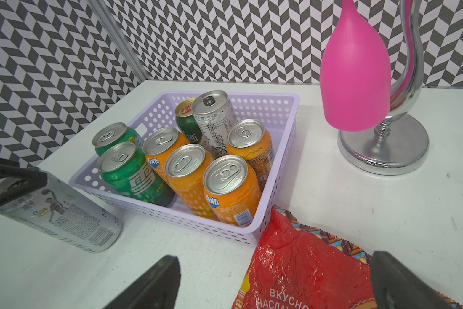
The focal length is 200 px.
Is more or less of the red snack bag @ (305, 277) found on the photo's left half than on its right half? Answer: less
If the red snack bag @ (305, 277) were knocked straight sideways toward the closer of the photo's left and right edges, which edge would it head for, right or left? Answer: right
